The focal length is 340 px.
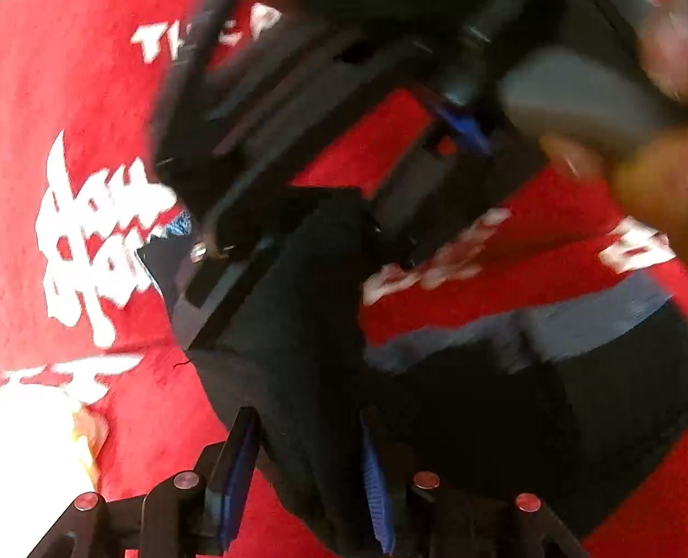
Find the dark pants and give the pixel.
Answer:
[500, 404]

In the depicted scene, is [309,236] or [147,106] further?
[147,106]

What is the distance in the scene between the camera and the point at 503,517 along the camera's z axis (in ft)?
0.200

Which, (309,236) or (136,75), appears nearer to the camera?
(309,236)

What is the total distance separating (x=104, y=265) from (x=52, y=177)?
0.370 feet

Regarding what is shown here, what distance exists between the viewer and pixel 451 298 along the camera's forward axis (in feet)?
1.088

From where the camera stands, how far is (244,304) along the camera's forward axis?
11.2 centimetres

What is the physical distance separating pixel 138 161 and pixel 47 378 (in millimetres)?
317

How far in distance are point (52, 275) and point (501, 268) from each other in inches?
18.81

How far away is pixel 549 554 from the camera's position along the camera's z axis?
47 millimetres

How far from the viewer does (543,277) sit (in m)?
0.326

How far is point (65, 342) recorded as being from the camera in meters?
0.286

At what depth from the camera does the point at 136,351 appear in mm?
329

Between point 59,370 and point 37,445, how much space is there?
124 mm

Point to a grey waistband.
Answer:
(528, 332)

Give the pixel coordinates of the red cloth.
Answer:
(3,144)

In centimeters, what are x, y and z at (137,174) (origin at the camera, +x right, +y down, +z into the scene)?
(-18.1, -10.1, 25.7)

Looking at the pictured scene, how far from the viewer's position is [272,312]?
0.366 feet

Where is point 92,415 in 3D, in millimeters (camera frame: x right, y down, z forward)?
(-265, 137, 265)

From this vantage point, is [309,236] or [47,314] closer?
[309,236]
